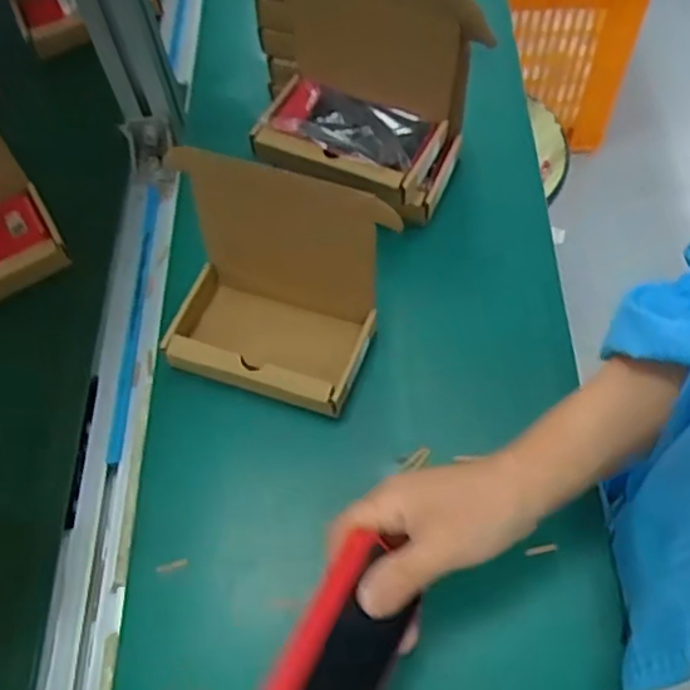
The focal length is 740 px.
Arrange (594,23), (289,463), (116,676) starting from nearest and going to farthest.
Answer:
1. (116,676)
2. (289,463)
3. (594,23)

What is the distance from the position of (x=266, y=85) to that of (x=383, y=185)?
0.185 m

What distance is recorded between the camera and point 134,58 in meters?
0.557

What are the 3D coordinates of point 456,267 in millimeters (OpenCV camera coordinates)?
(98, -68, 653)

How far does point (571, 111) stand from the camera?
5.466 ft

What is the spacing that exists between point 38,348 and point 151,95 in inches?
11.03

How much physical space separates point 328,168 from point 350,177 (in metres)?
0.019

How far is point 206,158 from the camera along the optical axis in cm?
46.4

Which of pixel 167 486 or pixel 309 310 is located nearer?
pixel 167 486

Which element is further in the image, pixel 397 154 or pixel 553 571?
pixel 397 154

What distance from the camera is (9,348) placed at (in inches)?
28.45

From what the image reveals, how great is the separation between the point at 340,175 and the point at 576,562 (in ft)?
1.036

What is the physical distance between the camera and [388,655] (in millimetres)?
390

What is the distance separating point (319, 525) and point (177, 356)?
0.496ft

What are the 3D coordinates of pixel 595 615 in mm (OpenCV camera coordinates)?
(151, 163, 445)

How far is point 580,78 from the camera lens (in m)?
1.601

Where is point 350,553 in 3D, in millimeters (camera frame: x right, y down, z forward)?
(3, 103, 365)

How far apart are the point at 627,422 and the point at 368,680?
0.622 ft

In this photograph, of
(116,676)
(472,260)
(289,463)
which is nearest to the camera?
(116,676)

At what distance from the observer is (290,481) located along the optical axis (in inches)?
19.29

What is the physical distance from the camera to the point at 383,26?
0.487 metres

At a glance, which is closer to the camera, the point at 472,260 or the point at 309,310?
the point at 309,310

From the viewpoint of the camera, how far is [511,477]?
1.227 ft
